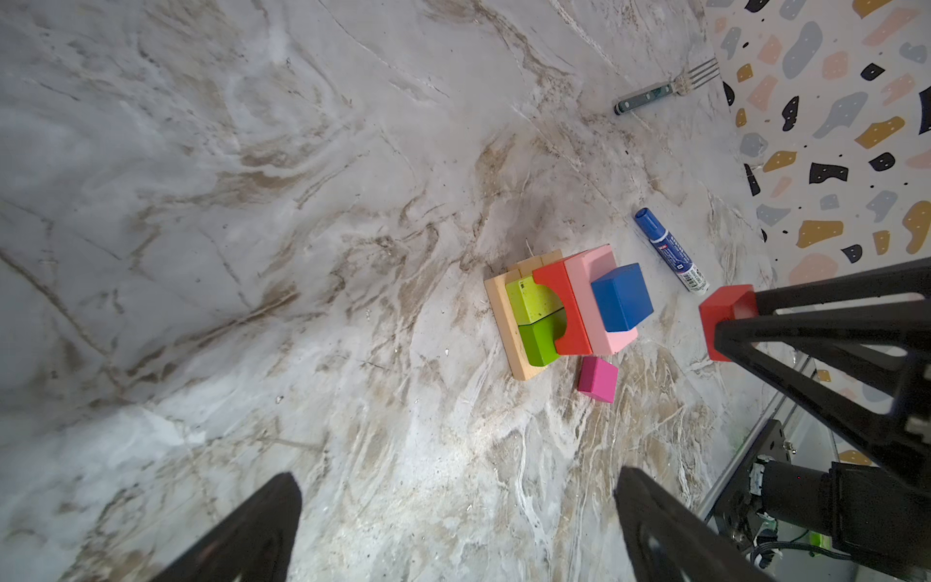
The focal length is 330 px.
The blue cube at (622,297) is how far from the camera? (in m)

0.186 meters

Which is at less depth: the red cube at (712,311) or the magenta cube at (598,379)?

the red cube

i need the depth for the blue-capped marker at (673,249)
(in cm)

35.6 centimeters

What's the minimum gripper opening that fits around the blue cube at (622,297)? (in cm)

3.2 centimeters

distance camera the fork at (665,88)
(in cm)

40.3 centimeters

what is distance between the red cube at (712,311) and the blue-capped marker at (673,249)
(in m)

0.216 meters

